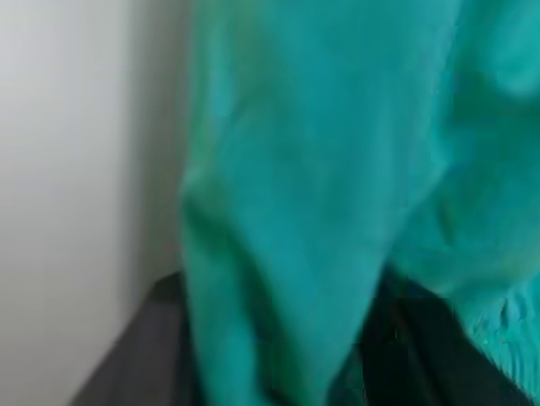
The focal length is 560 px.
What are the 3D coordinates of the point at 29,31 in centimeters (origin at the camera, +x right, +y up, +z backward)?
(-3.7, 2.7, -8.4)

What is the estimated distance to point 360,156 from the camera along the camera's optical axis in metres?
0.068

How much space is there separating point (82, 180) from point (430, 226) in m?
0.056

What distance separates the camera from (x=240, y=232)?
0.221ft

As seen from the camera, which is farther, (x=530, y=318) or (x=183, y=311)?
(x=530, y=318)

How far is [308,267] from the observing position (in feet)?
0.226

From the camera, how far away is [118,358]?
6.4 cm

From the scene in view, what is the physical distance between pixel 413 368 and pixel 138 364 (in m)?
0.033

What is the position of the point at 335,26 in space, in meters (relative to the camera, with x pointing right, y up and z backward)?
(0.007, 0.020, -0.066)

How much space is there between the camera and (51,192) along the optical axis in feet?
0.284

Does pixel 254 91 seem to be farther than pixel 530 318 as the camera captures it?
No

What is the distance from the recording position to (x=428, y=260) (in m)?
0.089

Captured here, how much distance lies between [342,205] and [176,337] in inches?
1.01

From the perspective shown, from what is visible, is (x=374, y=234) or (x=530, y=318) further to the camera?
(x=530, y=318)

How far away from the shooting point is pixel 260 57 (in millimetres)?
67

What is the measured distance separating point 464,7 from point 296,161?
36 millimetres

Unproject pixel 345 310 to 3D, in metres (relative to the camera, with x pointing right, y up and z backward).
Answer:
(0.009, -0.014, -0.071)

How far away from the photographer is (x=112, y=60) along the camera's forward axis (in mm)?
90

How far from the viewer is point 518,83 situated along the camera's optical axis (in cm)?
8.3

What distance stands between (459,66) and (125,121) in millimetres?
52
